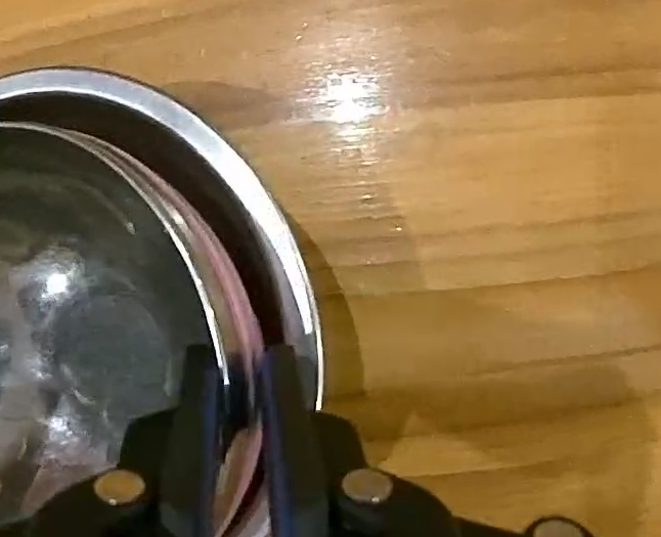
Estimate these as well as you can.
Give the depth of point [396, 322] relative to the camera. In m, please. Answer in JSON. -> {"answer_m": 0.184}
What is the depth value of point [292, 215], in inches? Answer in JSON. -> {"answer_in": 7.4}
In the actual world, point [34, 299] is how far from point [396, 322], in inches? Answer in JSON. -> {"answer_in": 4.0}
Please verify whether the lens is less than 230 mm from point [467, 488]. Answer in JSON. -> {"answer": true}
